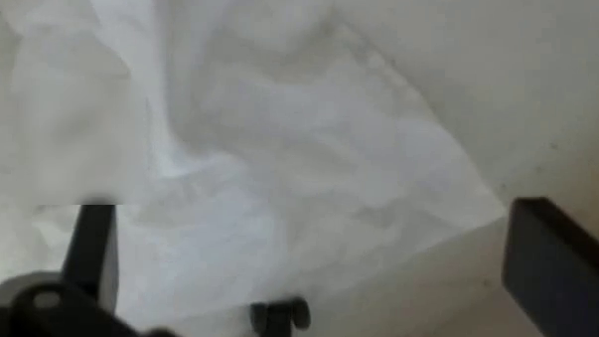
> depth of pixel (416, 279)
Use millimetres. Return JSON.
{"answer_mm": 361}
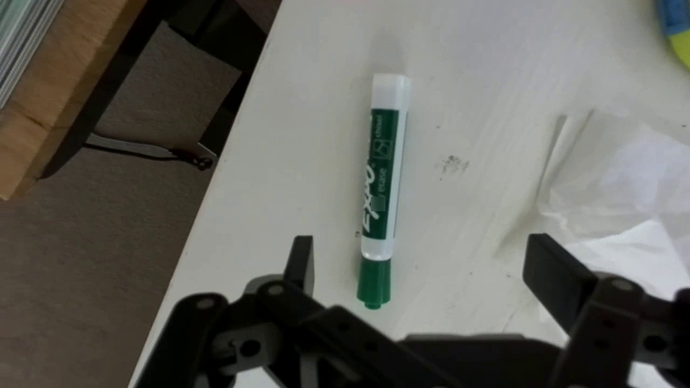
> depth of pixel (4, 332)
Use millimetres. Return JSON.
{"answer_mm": 1383}
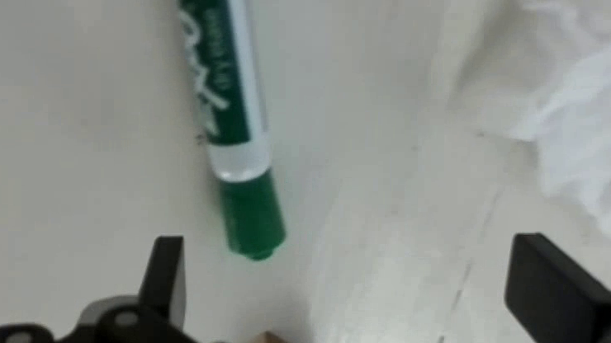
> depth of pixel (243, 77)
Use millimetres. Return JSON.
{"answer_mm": 155}
